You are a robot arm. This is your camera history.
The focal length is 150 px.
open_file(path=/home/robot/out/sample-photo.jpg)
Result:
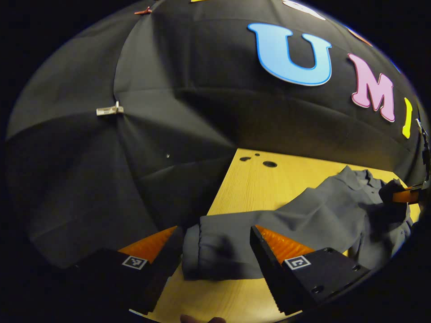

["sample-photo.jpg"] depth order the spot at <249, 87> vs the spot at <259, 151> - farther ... the spot at <259, 151>
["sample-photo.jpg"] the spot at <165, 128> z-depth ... 507mm
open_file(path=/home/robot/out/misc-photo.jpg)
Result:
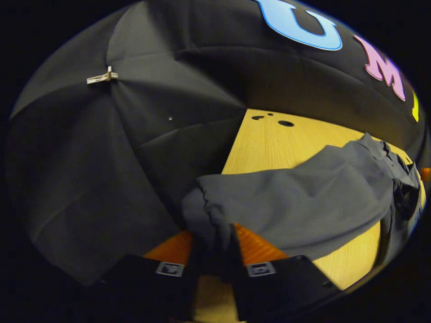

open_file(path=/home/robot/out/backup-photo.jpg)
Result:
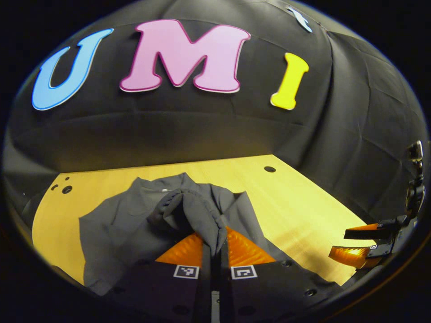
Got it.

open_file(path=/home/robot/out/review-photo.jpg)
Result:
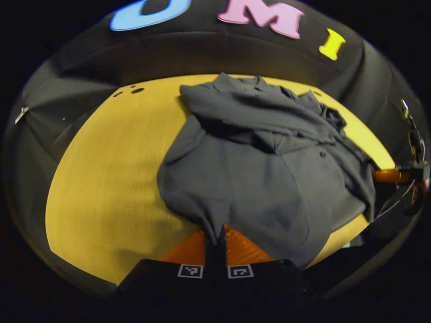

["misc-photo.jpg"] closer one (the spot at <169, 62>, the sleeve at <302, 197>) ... the sleeve at <302, 197>
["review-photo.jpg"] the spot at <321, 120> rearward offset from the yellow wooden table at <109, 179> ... 38mm
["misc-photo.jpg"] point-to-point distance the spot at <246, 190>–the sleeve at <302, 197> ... 79mm
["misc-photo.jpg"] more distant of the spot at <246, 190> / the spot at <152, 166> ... the spot at <152, 166>
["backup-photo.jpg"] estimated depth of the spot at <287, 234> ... 312mm
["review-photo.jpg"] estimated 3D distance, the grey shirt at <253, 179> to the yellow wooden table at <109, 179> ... 230mm
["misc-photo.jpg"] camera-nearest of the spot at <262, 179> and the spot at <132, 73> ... the spot at <262, 179>
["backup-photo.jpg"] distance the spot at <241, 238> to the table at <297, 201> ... 431mm
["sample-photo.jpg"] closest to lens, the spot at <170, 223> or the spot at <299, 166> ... the spot at <299, 166>
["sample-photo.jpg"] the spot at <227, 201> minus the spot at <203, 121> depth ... -238mm
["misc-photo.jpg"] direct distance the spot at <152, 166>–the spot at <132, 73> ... 389mm
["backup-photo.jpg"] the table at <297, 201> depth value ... 431mm
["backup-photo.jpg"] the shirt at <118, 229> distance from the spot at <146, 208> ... 105mm
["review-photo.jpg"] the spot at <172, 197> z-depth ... 168mm
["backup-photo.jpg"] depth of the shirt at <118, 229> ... 251mm
